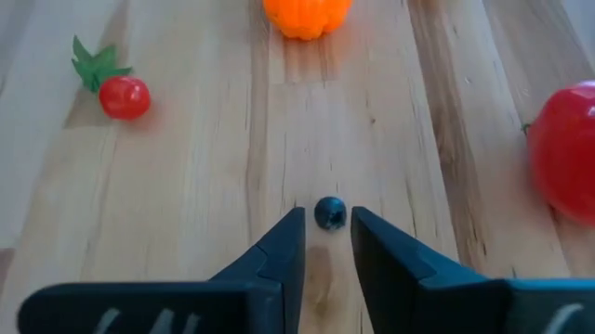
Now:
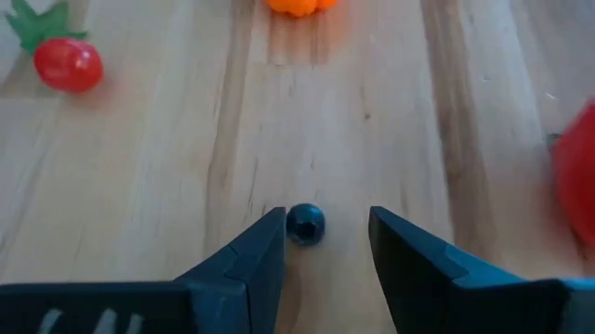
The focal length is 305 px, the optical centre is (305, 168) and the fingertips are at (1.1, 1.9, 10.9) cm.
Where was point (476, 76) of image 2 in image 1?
[461, 79]
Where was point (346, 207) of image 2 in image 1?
[362, 196]
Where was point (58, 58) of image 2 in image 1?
[117, 94]
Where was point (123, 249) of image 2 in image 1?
[182, 247]
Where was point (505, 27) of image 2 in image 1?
[483, 35]
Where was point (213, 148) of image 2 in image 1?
[247, 158]
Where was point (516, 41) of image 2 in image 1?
[493, 47]
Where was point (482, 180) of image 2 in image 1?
[472, 166]
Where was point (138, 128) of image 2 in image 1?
[183, 145]
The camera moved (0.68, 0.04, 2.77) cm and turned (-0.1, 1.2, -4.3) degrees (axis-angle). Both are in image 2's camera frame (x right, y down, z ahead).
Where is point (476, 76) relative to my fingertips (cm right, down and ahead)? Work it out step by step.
In image 1: (461, 79)
Lens distortion: small
Corrected for the turn = (461, 79) rotated by (0.1, -1.2, 4.3) degrees = (459, 91)
Parallax in x = 459 - 476 = -17 px
Pixels from centre = 459 - 305 = 154 px
Depth = (focal length × move right - pixels from centre × move ahead) / parallax = (305 × 0.68 - 154 × 2.77) / (-17) = (207.4 - 426.58) / (-17) = -219.18 / (-17) = 12.9 cm
Right of the camera = (x - centre x) × depth / focal length = (476 - 305) × 12.9 / 305 = 7.2 cm
Down from the camera = (y - centre y) × depth / focal length = (76 - 168) × 12.9 / 305 = -3.9 cm
From the fingertips = (right, down, depth) - fingertips = (7.2, -3.9, 12.9) - (1.1, 1.9, 10.9) = (6.1, -5.8, 2.0) cm
Between the fingers? no
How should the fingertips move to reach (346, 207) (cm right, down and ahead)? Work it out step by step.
In image 1: (362, 196)
Lens distortion: small
Corrected for the turn = (362, 196) rotated by (0.1, -1.2, 4.3) degrees = (353, 199)
Parallax in y = 199 - 207 = -8 px, too small to triangulate
Depth by eye ≈ 12.0 cm
Right of the camera = (x - centre x) × depth / focal length = (346 - 305) × 12.0 / 305 = 1.6 cm
Down from the camera = (y - centre y) × depth / focal length = (207 - 168) × 12.0 / 305 = 1.5 cm
From the fingertips = (right, down, depth) - fingertips = (1.6, 1.5, 12.0) - (1.1, 1.9, 10.9) = (0.5, -0.4, 1.1) cm
Between the fingers? maybe
